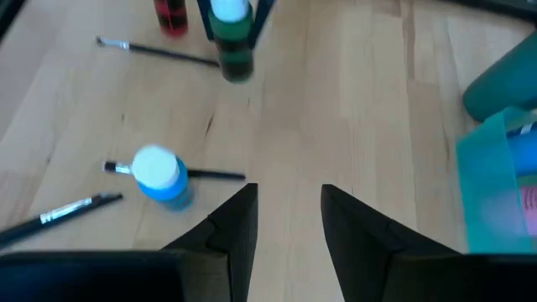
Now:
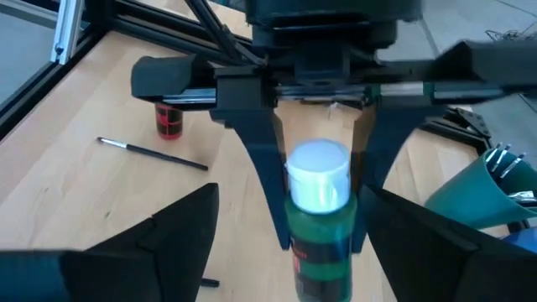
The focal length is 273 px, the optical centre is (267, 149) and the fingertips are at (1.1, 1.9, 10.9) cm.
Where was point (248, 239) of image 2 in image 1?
[270, 134]
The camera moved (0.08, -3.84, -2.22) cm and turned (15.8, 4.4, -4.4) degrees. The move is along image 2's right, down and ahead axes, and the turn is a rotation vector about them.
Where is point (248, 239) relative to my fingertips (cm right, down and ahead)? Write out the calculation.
In image 1: (270, 134)
Lens distortion: small
Without the rotation = (270, 134) rotated by (-15.8, -4.4, 4.4) degrees = (247, 210)
Shift in y = 210 − 239 = -29 px
Pixels from centre = 210 − 149 = 61 px
Depth = (focal length × move down − pixels from centre × move ahead) / shift = (273 × (-3.84) − 61 × (-2.22)) / (-29) = (-1048.32 − (-135.42)) / (-29) = -912.9 / (-29) = 31.5 cm
Right of the camera = (x − centre x) × depth / focal length = (248 − 267) × 31.5 / 273 = -2.2 cm
Down from the camera = (y − centre y) × depth / focal length = (239 − 149) × 31.5 / 273 = 10.4 cm
From the fingertips = (right, down, depth) − fingertips = (-2.2, 10.4, 31.5) − (1.1, 1.9, 10.9) = (-3.3, 8.5, 20.6) cm
Between the fingers? no
